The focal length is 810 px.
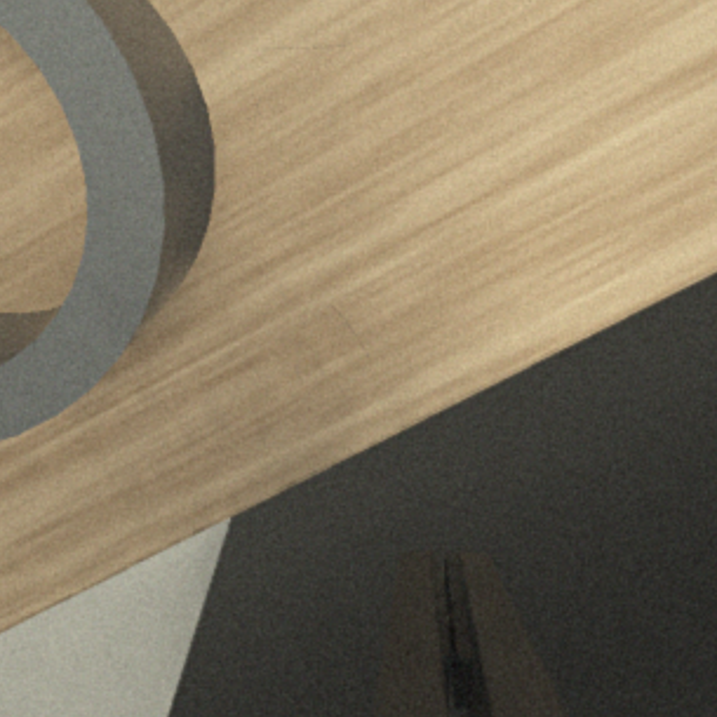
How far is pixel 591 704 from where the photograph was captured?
464mm

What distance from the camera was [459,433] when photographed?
0.835m

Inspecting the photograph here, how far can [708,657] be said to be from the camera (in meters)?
0.448

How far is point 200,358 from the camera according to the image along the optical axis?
0.673ft

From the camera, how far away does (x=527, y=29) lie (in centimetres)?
17.6

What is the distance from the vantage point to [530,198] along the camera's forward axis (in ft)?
0.621

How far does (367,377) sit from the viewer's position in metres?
0.206

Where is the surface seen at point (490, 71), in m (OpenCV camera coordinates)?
(0.029, -0.065, 0.179)

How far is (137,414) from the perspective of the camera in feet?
0.692

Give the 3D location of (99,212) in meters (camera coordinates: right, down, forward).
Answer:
(-0.046, -0.026, 0.144)

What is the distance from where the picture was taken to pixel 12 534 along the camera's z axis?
0.736ft
